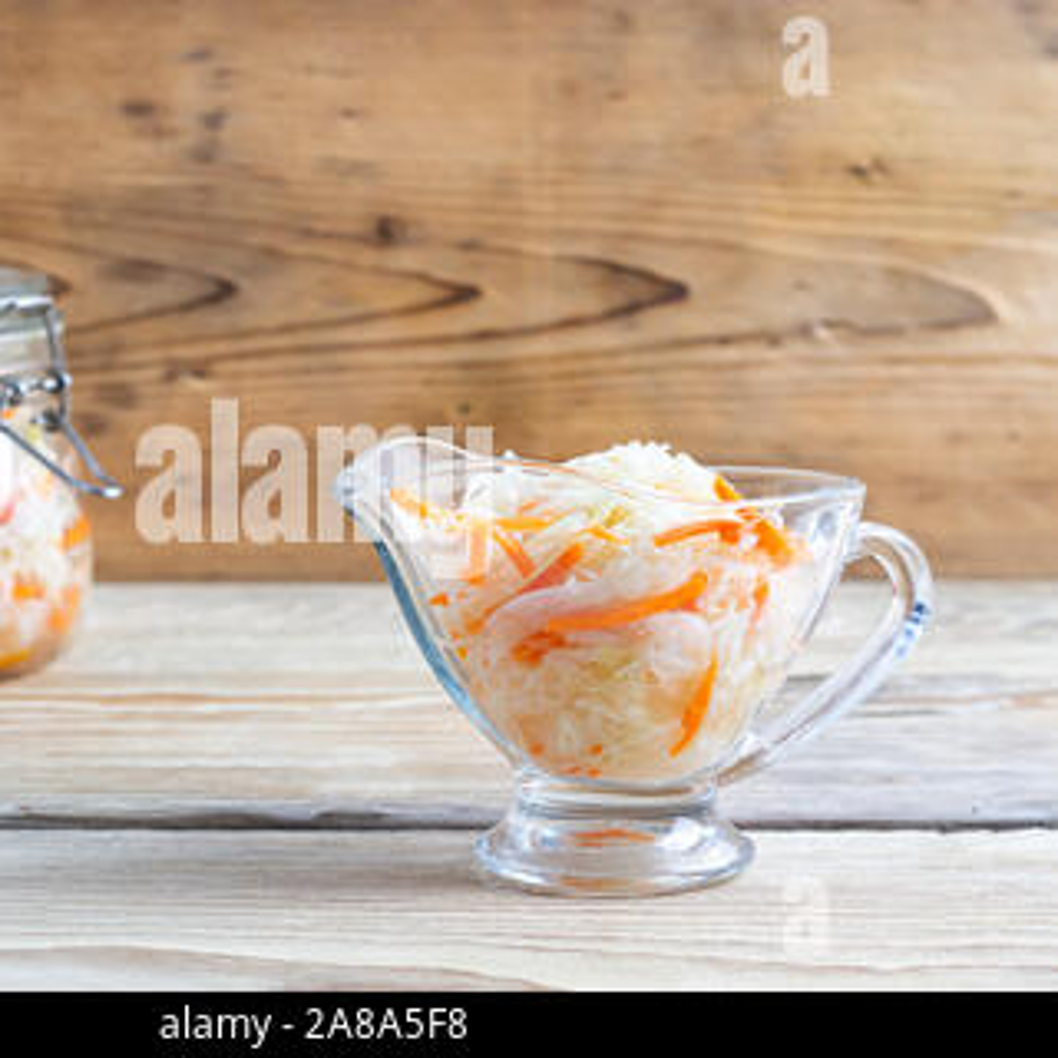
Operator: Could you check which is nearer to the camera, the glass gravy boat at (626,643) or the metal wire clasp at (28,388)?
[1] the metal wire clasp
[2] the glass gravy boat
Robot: [2] the glass gravy boat
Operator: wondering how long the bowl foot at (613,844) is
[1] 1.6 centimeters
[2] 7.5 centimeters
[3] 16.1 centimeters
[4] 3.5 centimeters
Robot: [2] 7.5 centimeters
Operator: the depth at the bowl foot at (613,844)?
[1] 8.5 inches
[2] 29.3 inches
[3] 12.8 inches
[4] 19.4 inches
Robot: [2] 29.3 inches
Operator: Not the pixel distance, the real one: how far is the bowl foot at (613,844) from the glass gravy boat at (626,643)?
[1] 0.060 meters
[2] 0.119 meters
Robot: [1] 0.060 meters
